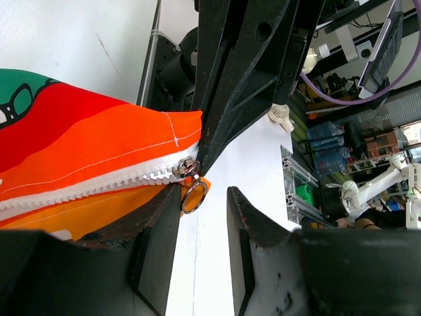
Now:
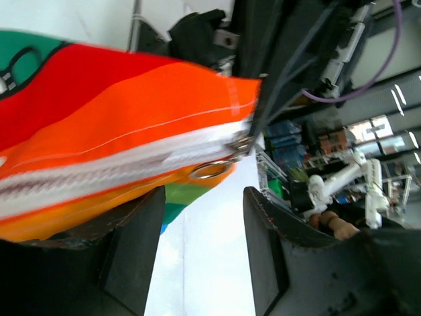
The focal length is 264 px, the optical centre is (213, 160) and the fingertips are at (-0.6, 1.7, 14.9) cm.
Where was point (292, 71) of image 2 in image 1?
[247, 95]
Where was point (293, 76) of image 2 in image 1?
[252, 98]
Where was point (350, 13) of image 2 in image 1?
[306, 35]
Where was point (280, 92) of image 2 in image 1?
[243, 113]
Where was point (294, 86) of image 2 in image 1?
[262, 104]
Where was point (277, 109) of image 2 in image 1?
[238, 129]
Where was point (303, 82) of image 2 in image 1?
[272, 99]
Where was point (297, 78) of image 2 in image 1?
[265, 96]
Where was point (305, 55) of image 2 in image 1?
[260, 78]
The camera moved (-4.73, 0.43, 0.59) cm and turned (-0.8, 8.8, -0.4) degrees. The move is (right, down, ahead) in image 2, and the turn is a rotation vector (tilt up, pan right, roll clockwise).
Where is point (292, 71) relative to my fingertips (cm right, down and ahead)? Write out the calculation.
Match in image 1: (247, 95)
Lens distortion: small
Without the rotation = (247, 95) rotated by (0.8, -8.8, 0.4) degrees = (207, 92)
Shift in x = 207 - 292 = -85 px
Pixels from centre = 207 - 213 = -6 px
Depth = (focal length · move right - pixels from centre · move ahead) / shift = (264 · (-4.73) - (-6) · 0.59) / (-85) = (-1248.72 - (-3.54)) / (-85) = -1245.18 / (-85) = 14.6 cm
Right of the camera = (x - centre x) · depth / focal length = (292 - 213) · 14.6 / 264 = 4.4 cm
Down from the camera = (y - centre y) · depth / focal length = (71 - 160) · 14.6 / 264 = -4.9 cm
From the fingertips = (right, down, depth) - fingertips = (4.4, -4.9, 14.6) - (-0.6, 1.7, 14.9) = (5.0, -6.6, -0.3) cm
Between the fingers? no
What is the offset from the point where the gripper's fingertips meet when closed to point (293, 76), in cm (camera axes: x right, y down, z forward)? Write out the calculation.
Match in image 1: (252, 98)
Lens distortion: small
Without the rotation = (252, 98) rotated by (0.8, -8.8, 0.4) degrees = (212, 95)
Shift in x = 212 - 293 = -81 px
Pixels from centre = 212 - 213 = -1 px
Depth = (focal length · move right - pixels from centre · move ahead) / shift = (264 · (-4.73) - (-1) · 0.59) / (-81) = (-1248.72 - (-0.59)) / (-81) = -1248.13 / (-81) = 15.4 cm
Right of the camera = (x - centre x) · depth / focal length = (293 - 213) · 15.4 / 264 = 4.7 cm
Down from the camera = (y - centre y) · depth / focal length = (76 - 160) · 15.4 / 264 = -4.9 cm
From the fingertips = (right, down, depth) - fingertips = (4.7, -4.9, 15.4) - (-0.6, 1.7, 14.9) = (5.3, -6.6, 0.5) cm
Between the fingers? no
